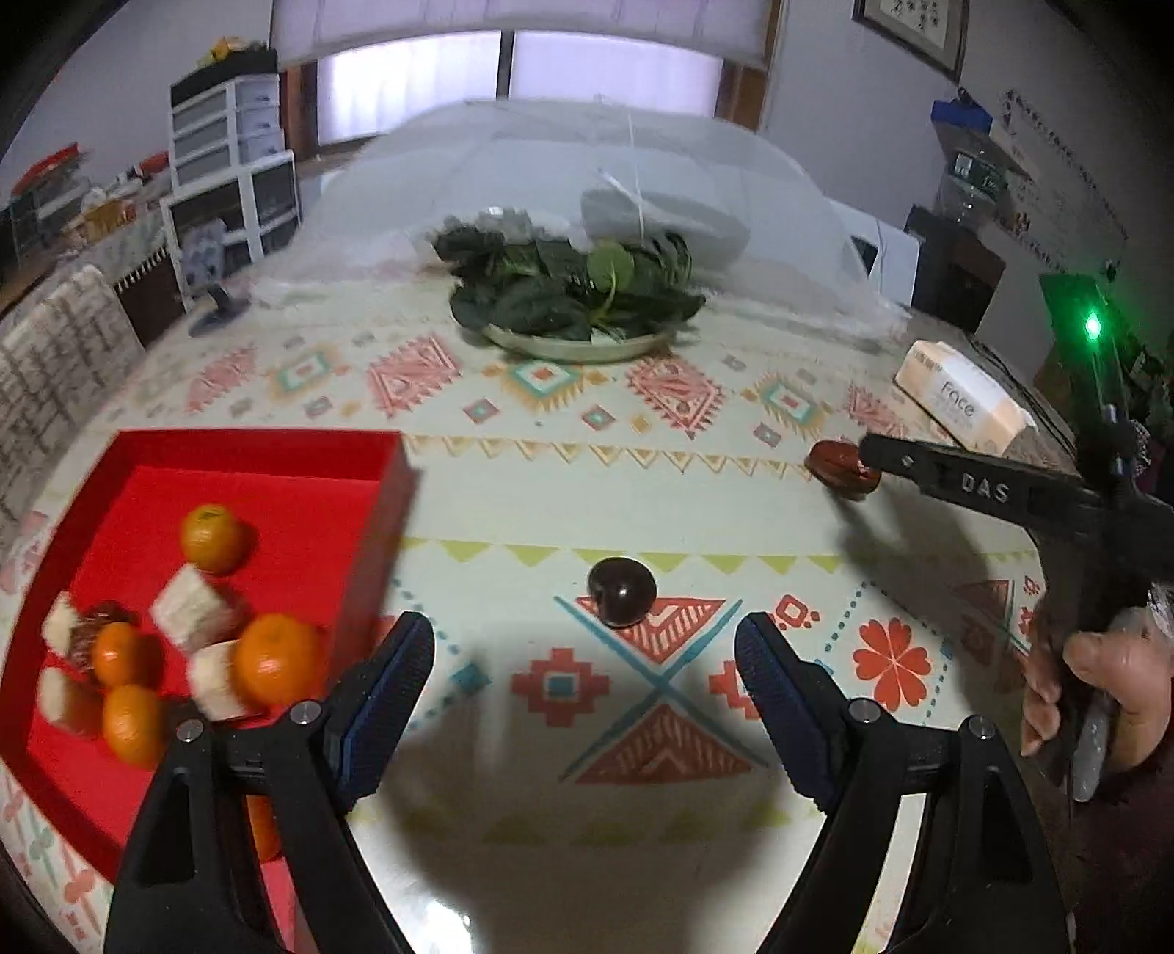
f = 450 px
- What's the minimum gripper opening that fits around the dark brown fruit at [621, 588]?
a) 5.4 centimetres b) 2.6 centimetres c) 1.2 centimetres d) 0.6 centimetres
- b) 2.6 centimetres
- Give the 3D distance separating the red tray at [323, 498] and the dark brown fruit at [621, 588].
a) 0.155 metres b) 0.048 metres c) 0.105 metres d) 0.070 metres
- a) 0.155 metres
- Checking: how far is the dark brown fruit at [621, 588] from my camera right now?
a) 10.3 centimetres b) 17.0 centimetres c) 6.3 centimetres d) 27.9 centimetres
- b) 17.0 centimetres
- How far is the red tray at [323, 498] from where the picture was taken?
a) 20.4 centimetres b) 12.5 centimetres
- a) 20.4 centimetres
